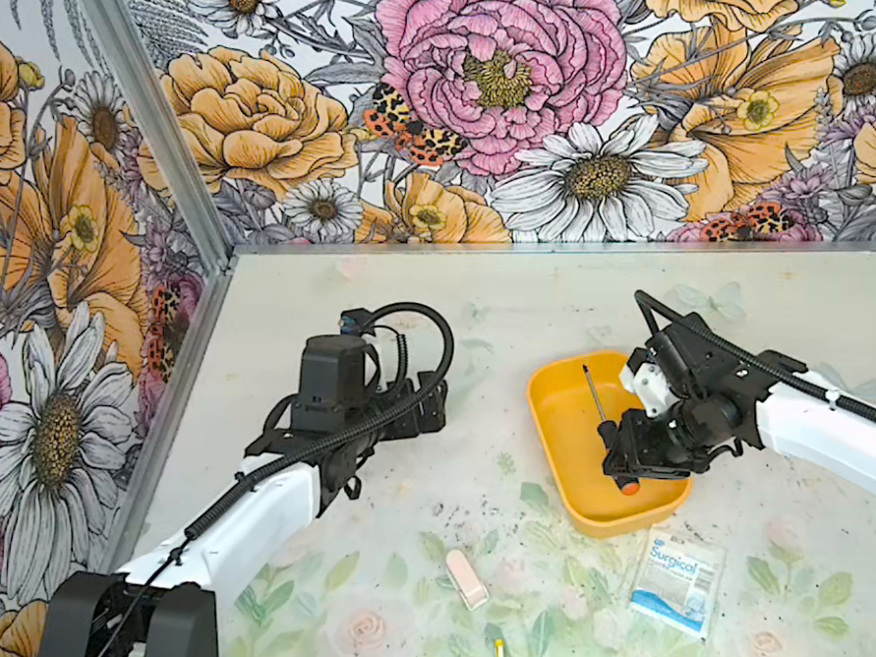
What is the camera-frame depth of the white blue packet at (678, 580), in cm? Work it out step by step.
Physical size ≈ 10.3 cm
Edges: (666, 623), (689, 538)
Apparent size = √((689 - 666)² + (623 - 538)²) = 88 px
Focal length ≈ 750 px
Depth = focal length × physical size / apparent size = 750 × 10.3 / 88 = 87.8 cm
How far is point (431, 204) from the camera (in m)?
1.215
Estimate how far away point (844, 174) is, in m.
1.177
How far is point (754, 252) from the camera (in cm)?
128.6
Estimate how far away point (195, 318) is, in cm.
121.4
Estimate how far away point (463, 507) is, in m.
0.949
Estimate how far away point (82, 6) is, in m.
0.910
